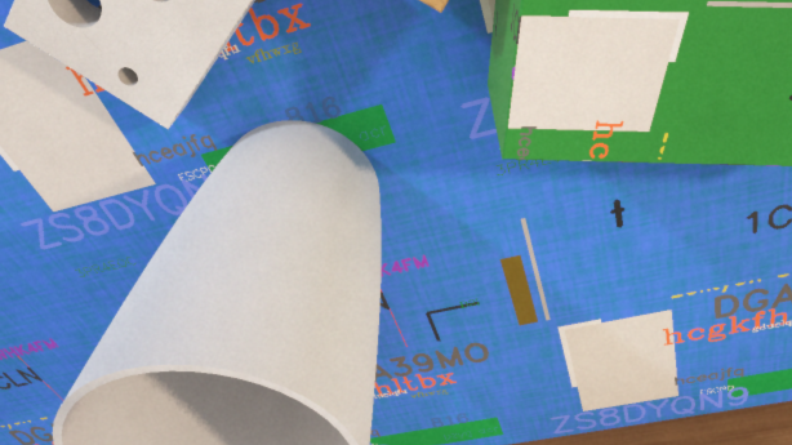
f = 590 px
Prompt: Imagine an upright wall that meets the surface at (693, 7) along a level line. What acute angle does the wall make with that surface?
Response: 90°.

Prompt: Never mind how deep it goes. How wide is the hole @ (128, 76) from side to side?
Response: 0.010 m.

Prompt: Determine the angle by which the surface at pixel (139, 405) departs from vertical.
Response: 0°.

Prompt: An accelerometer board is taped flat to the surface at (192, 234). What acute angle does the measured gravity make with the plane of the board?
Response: 1°.

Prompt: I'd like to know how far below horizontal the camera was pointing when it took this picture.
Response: 53°.

